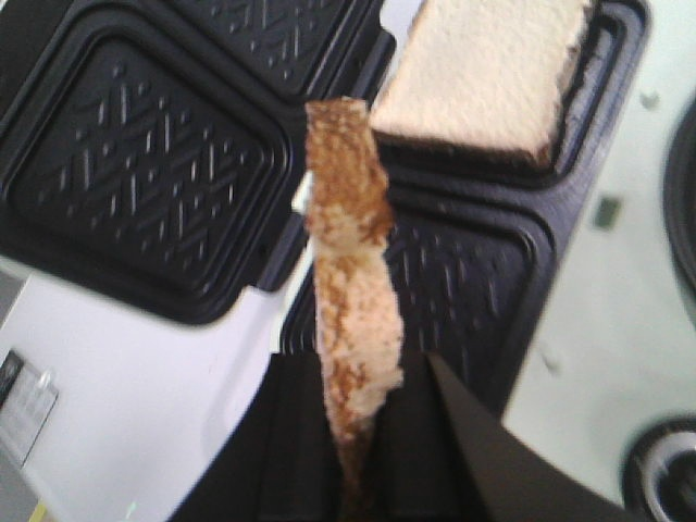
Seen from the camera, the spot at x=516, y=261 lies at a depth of 25.5 cm.
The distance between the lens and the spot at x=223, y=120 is 30.0 cm.
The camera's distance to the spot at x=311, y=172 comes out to 9.7 cm.
